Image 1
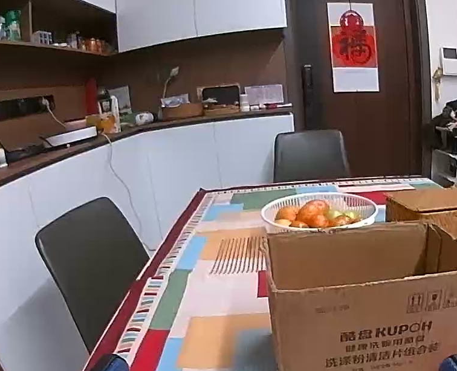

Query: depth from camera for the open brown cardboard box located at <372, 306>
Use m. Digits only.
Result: 0.33
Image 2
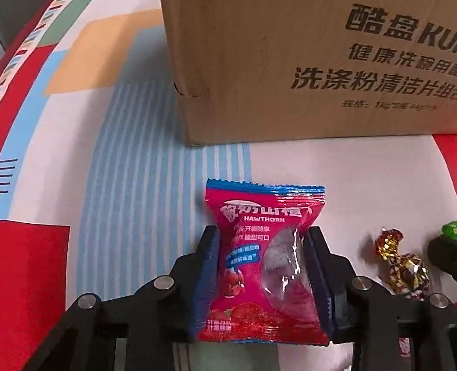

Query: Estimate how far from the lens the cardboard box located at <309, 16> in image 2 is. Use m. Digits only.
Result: 0.08
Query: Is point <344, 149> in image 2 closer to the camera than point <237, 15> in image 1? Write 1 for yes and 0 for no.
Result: 1
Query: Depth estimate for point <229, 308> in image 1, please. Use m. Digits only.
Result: 0.59
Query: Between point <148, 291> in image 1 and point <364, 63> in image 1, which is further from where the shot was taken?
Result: point <364, 63> in image 1
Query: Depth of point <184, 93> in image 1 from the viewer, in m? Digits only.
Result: 2.44
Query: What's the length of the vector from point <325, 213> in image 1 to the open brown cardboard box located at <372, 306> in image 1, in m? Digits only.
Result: 0.52
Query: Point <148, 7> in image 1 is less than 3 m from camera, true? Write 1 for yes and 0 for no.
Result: 1
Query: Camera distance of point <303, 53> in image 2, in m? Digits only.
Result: 0.09
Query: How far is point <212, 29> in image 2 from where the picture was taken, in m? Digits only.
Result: 0.08
